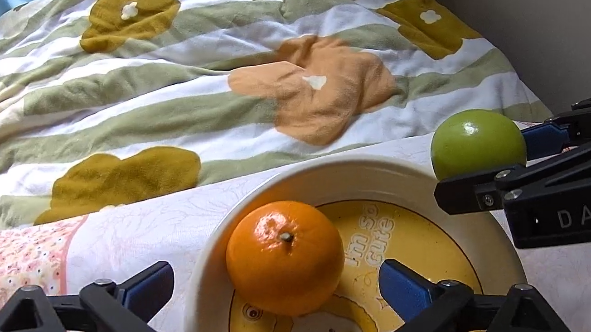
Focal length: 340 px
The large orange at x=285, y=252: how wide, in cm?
Around 6.0 centimetres across.
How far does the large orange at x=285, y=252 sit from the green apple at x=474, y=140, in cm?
The distance is about 10.8 centimetres.
